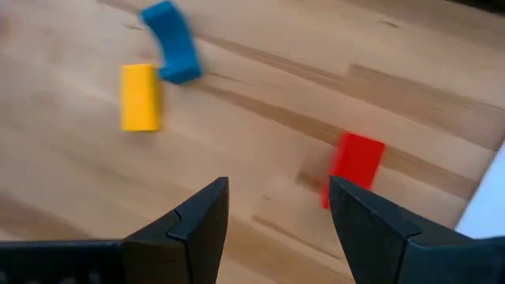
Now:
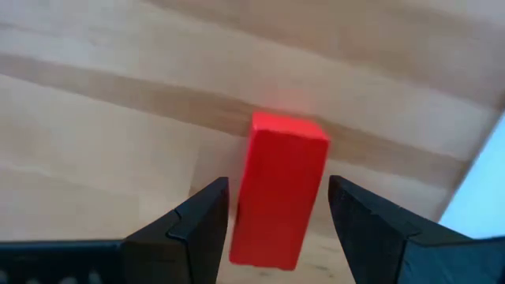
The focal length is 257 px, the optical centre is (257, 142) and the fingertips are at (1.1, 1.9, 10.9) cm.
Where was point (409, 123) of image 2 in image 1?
[436, 151]
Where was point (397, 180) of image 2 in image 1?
[426, 186]
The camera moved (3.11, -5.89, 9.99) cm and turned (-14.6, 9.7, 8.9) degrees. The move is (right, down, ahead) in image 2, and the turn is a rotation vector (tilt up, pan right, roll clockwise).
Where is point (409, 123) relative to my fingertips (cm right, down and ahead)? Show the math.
Match in image 1: (436, 151)
Lens distortion: small
Without the rotation = (436, 151) rotated by (14.6, -9.7, -8.9) degrees = (377, 64)
Shift in y = 64 - 123 = -59 px
Pixels from centre = 64 - 142 = -78 px
Depth = (focal length * move down - pixels from centre * move ahead) / shift = (257 * (-5.89) - (-78) * 9.99) / (-59) = (-1513.73 - (-779.22)) / (-59) = -734.51 / (-59) = 12.4 cm
Right of the camera = (x - centre x) * depth / focal length = (409 - 257) * 12.4 / 257 = 7.3 cm
Down from the camera = (y - centre y) * depth / focal length = (123 - 142) * 12.4 / 257 = -0.9 cm
Offset = (right, down, depth) - fingertips = (7.3, -0.9, 12.4) - (1.1, 1.9, 10.9) = (6.2, -2.8, 1.5) cm
Between the fingers? no
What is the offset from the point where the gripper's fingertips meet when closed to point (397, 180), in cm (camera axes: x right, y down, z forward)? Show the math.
Match in image 1: (426, 186)
Lens distortion: small
Without the rotation = (426, 186) rotated by (14.6, -9.7, -8.9) degrees = (369, 98)
Shift in y = 98 - 180 = -82 px
Pixels from centre = 98 - 142 = -44 px
Depth = (focal length * move down - pixels from centre * move ahead) / shift = (257 * (-5.89) - (-44) * 9.99) / (-82) = (-1513.73 - (-439.56)) / (-82) = -1074.17 / (-82) = 13.1 cm
Right of the camera = (x - centre x) * depth / focal length = (397 - 257) * 13.1 / 257 = 7.1 cm
Down from the camera = (y - centre y) * depth / focal length = (180 - 142) * 13.1 / 257 = 1.9 cm
Offset = (right, down, depth) - fingertips = (7.1, 1.9, 13.1) - (1.1, 1.9, 10.9) = (6.0, 0.0, 2.2) cm
Between the fingers? no
